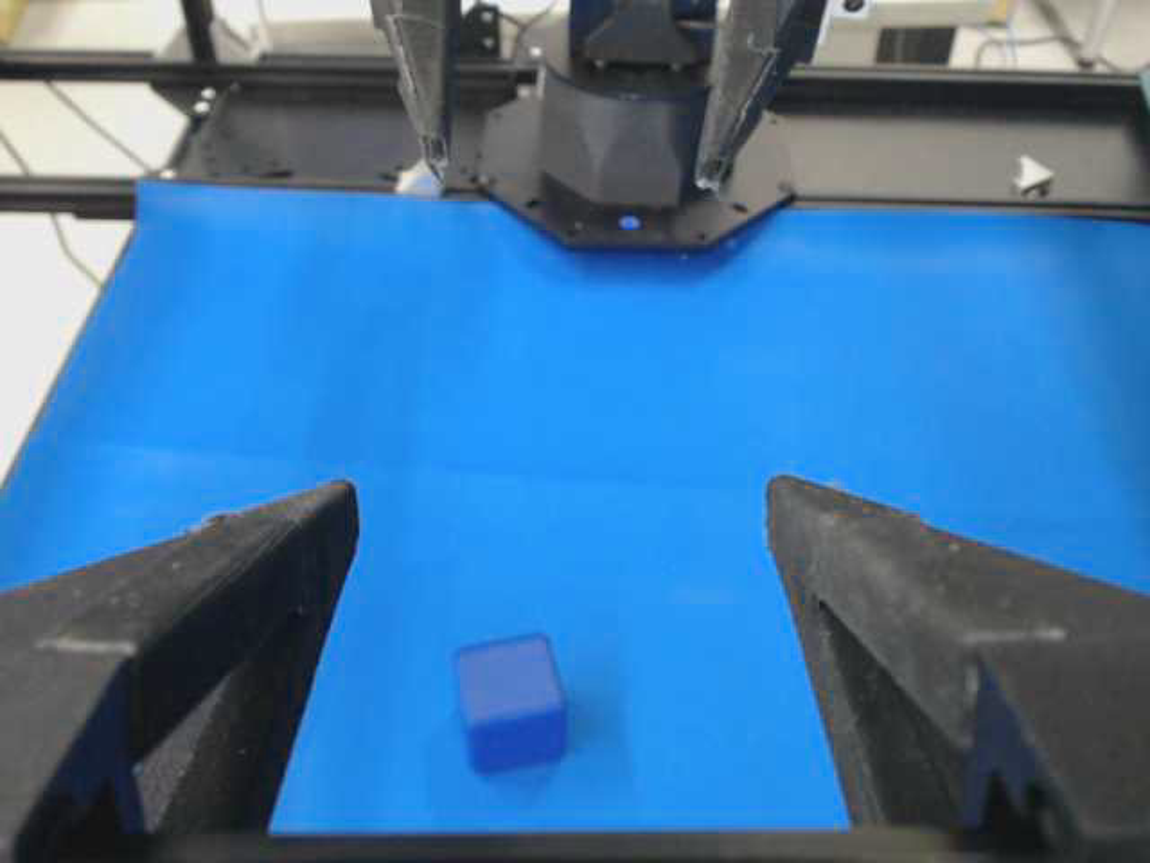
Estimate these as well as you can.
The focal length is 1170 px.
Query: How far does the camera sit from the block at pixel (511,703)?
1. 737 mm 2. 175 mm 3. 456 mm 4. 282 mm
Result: 3
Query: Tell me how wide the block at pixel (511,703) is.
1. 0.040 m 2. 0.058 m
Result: 1
